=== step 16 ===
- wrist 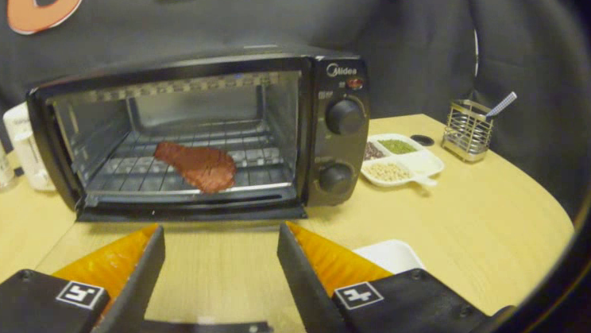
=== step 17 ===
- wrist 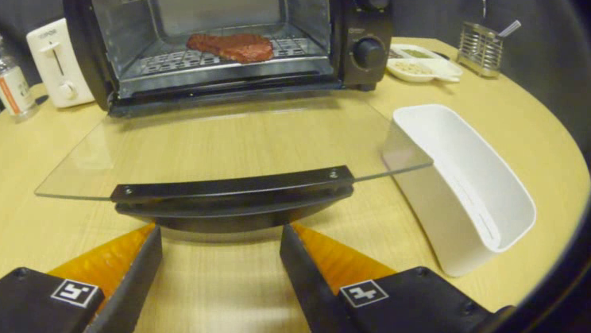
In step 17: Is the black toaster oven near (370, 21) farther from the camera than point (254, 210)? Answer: yes
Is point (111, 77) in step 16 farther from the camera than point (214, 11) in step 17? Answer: no
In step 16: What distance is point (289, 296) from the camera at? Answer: 20.2 cm
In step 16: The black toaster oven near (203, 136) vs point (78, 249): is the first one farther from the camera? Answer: yes
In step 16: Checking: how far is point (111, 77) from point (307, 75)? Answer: 16.9 cm
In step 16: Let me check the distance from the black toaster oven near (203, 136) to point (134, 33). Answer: 37.0 cm
